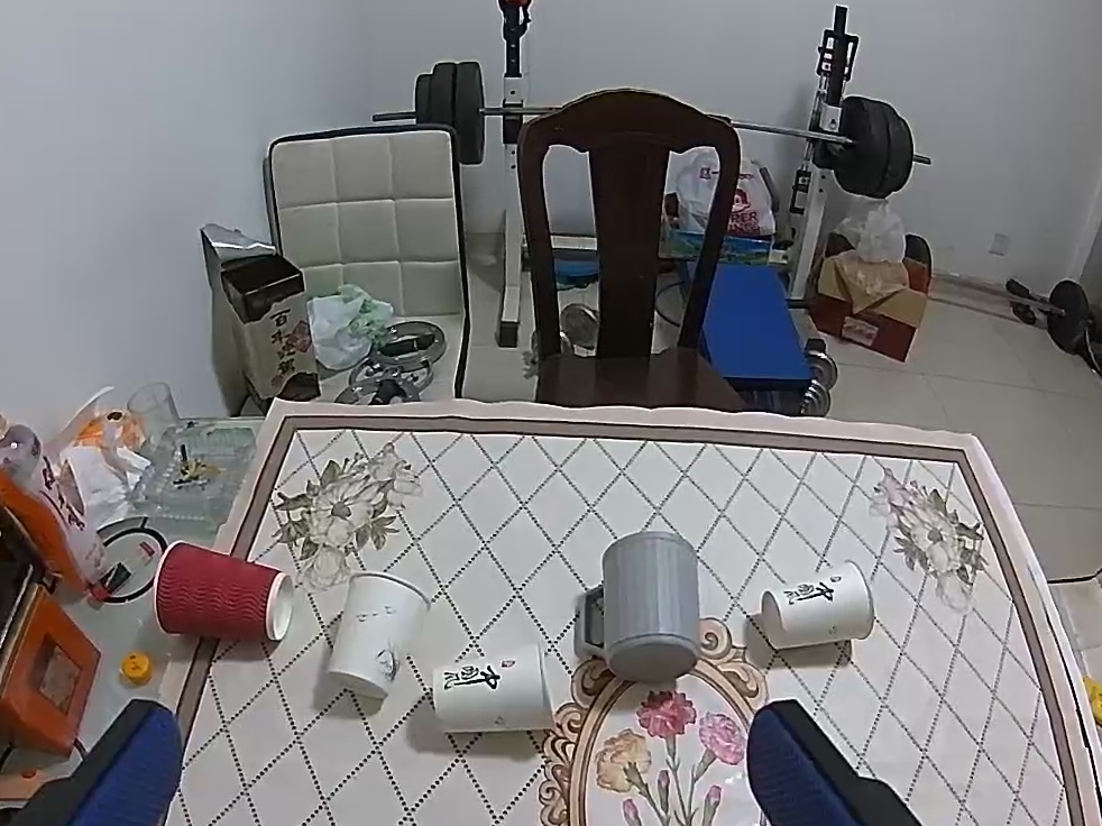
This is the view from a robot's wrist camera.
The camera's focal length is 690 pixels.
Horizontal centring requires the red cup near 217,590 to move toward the right.
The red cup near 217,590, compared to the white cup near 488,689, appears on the left side in the image.
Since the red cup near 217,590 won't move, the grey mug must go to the left in the image to meet it.
